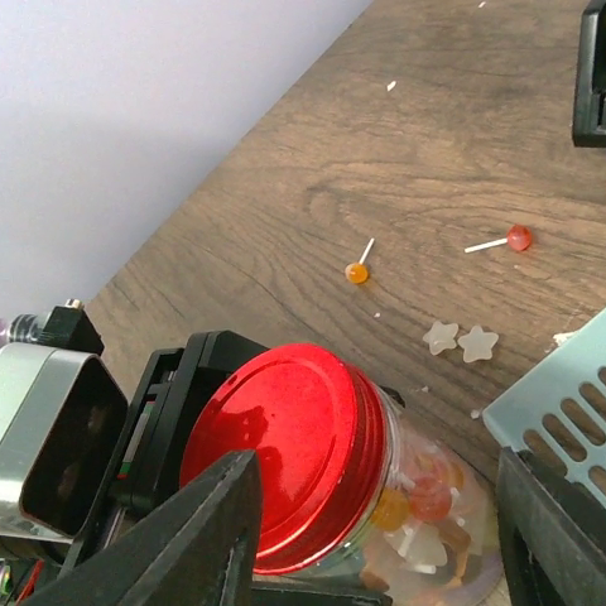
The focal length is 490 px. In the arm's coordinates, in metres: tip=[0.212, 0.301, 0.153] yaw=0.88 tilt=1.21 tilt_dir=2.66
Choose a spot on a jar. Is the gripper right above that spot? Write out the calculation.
Jar: pixel (374, 505)
Going straight down, the gripper lands at: (558, 603)
Gap right in the picture ≈ -0.018 m
Gap up in the picture ≈ 0.008 m
Picture right, in the arm's axes = (cos(yaw), sin(yaw)) = (cos(0.88), sin(0.88)) = (0.637, 0.771)
Picture up, in the arm's axes = (-sin(yaw), cos(yaw)) = (-0.771, 0.637)
Move = gap right × picture right + gap up × picture up = -0.018 × (0.637, 0.771) + 0.008 × (-0.771, 0.637) = (-0.018, -0.009) m
Goal = tip + move = (0.212, 0.301) + (-0.018, -0.009) = (0.194, 0.292) m
Distance to move = √((-0.018)² + (-0.009)²) = 0.02012 m
Lined up (within 0.02 m)? 0.02012 ≥ 0.02, so no
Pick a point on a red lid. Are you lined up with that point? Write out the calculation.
Red lid: pixel (298, 407)
Going straight down, the gripper lands at: (558, 603)
Gap right in the picture ≈ -0.033 m
Gap up in the picture ≈ 0.032 m
Picture right, in the arm's axes = (cos(yaw), sin(yaw)) = (cos(0.88), sin(0.88)) = (0.637, 0.771)
Picture up, in the arm's axes = (-sin(yaw), cos(yaw)) = (-0.771, 0.637)
Move = gap right × picture right + gap up × picture up = -0.033 × (0.637, 0.771) + 0.032 × (-0.771, 0.637) = (-0.046, -0.005) m
Goal = tip + move = (0.212, 0.301) + (-0.046, -0.005) = (0.166, 0.296) m
Distance to move = √((-0.046)² + (-0.005)²) = 0.046 m
Lined up (within 0.02 m)? 0.046 ≥ 0.02, so no
